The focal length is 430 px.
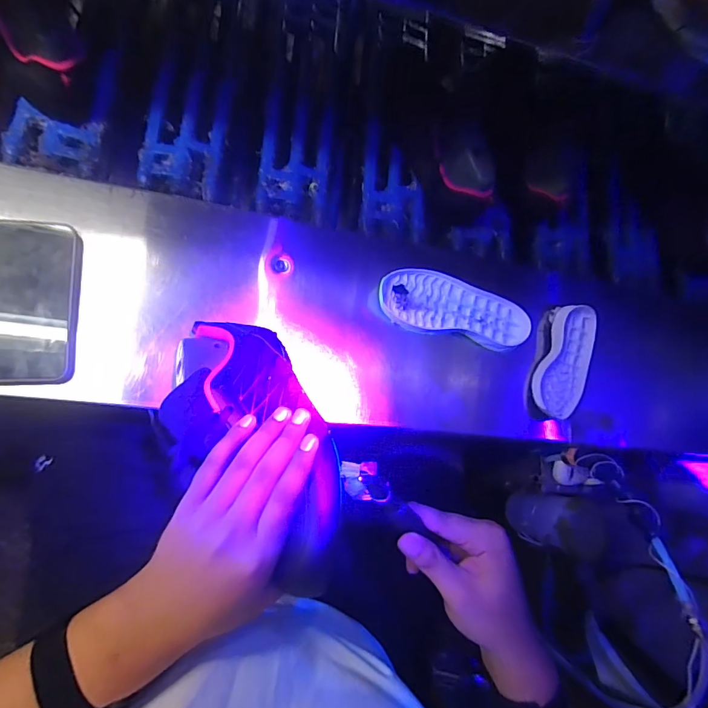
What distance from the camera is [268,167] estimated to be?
57.6cm

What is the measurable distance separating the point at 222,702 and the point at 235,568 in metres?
0.11

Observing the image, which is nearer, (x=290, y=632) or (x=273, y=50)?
(x=290, y=632)

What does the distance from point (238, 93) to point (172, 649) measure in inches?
24.95

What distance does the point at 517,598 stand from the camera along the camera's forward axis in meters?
0.34

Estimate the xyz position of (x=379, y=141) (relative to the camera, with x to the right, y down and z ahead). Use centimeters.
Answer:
(3.7, -30.9, 62.4)

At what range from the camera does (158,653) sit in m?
0.28

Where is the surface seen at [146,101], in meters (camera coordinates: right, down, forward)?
(-0.268, -0.325, 0.554)

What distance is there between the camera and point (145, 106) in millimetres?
552

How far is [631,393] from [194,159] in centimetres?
130.0

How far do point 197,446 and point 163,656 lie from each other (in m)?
0.14

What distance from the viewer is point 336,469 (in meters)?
0.31

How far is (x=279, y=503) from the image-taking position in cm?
28.7

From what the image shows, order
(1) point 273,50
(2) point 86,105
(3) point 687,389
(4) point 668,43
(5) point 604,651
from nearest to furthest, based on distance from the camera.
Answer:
(2) point 86,105
(1) point 273,50
(5) point 604,651
(4) point 668,43
(3) point 687,389

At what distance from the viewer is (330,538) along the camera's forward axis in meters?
0.29

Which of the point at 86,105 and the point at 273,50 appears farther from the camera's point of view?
the point at 273,50

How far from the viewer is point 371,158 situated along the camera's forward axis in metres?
0.62

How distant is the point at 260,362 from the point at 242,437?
3.34 inches

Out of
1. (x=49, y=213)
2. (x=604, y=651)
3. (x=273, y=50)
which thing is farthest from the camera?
(x=604, y=651)

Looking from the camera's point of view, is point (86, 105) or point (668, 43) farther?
point (668, 43)

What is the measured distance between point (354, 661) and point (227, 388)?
27.3 cm

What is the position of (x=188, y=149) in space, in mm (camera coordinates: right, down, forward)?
(-212, -263, 550)

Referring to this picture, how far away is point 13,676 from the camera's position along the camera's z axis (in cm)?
27.5
